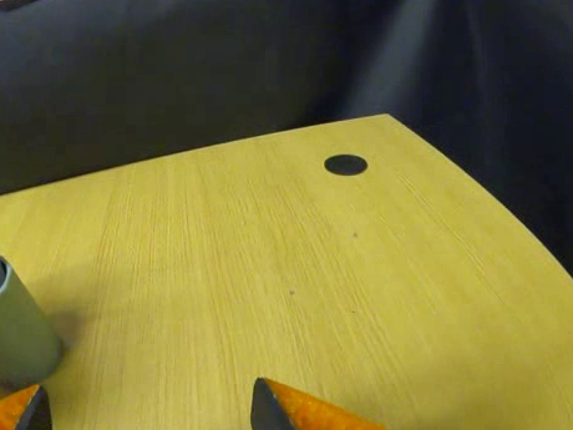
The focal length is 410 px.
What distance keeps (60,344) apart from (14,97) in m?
0.413

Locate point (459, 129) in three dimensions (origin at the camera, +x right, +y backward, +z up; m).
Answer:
(0.337, -0.687, 0.175)

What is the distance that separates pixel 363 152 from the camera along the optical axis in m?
0.514

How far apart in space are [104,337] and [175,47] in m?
0.426

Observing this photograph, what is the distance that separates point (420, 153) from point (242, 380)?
15.39 inches

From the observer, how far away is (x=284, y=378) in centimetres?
24.6

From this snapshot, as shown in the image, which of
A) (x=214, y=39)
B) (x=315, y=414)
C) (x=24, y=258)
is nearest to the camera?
(x=315, y=414)

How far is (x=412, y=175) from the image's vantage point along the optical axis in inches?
18.00

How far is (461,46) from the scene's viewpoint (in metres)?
0.602

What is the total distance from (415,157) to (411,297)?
0.256 meters

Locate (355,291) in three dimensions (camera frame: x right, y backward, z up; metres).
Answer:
(0.058, -0.312, -0.066)

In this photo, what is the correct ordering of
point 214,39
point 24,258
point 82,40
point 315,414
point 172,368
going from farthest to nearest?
point 214,39, point 82,40, point 24,258, point 172,368, point 315,414

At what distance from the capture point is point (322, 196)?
431mm

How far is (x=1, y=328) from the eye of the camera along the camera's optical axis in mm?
200

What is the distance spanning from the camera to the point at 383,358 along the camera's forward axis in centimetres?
25.6

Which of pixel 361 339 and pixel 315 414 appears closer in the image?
pixel 315 414

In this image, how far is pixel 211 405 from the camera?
0.228 meters

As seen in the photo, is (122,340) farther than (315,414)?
Yes

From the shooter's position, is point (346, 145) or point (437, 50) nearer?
point (346, 145)

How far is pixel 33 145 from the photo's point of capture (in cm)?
49.6

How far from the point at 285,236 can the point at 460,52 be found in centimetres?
52.6

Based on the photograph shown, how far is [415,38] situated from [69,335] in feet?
2.235

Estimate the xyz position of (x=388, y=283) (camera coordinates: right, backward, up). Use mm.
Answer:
(86, -317, -61)
